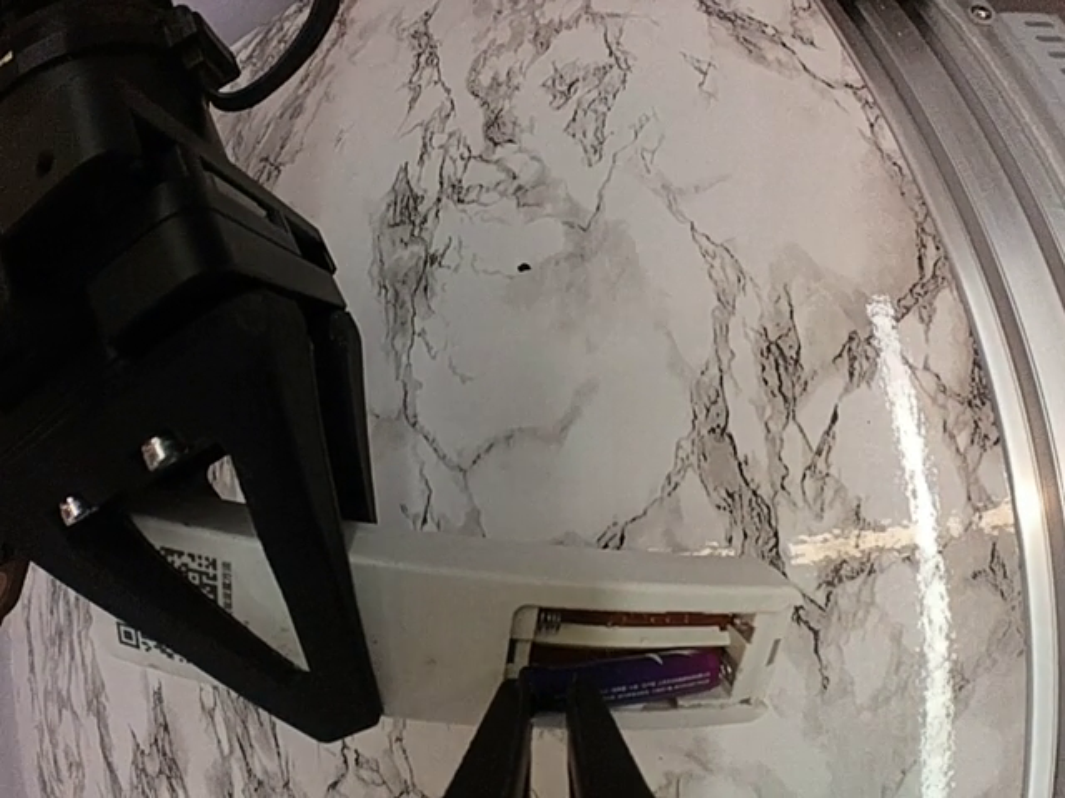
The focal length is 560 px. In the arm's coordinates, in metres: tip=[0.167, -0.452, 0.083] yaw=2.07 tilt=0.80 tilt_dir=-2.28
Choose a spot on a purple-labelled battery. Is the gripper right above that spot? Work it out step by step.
Purple-labelled battery: pixel (641, 674)
Spot straight below the gripper: (554, 699)
Offset right in the image ~ 0.014 m
Offset up in the image ~ 0.004 m
Image right, in the arm's axes = (cos(yaw), sin(yaw)) = (cos(2.07), sin(2.07)) = (-0.479, 0.878)
Image up, in the arm's axes = (-sin(yaw), cos(yaw)) = (-0.878, -0.479)
Move = offset right * image right + offset up * image up = 0.014 * (-0.479, 0.878) + 0.004 * (-0.878, -0.479) = (-0.010, 0.010) m
Goal = tip + move = (0.167, -0.452) + (-0.010, 0.010) = (0.157, -0.442) m
Distance to move = sqrt((-0.010)**2 + 0.010**2) = 0.014 m
Lined up (within 0.02 m)? 0.014 < 0.02, so yes
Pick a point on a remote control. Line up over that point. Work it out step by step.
Remote control: pixel (475, 591)
Spot straight below the gripper: (554, 699)
Offset right in the image ~ -0.010 m
Offset up in the image ~ 0.021 m
Image right, in the arm's axes = (cos(yaw), sin(yaw)) = (cos(2.07), sin(2.07)) = (-0.479, 0.878)
Image up, in the arm's axes = (-sin(yaw), cos(yaw)) = (-0.878, -0.479)
Move = offset right * image right + offset up * image up = -0.010 * (-0.479, 0.878) + 0.021 * (-0.878, -0.479) = (-0.014, -0.019) m
Goal = tip + move = (0.167, -0.452) + (-0.014, -0.019) = (0.153, -0.471) m
Distance to move = sqrt((-0.014)**2 + (-0.019)**2) = 0.024 m
Lined up to begin with (within 0.02 m)? 0.024 >= 0.02, so no
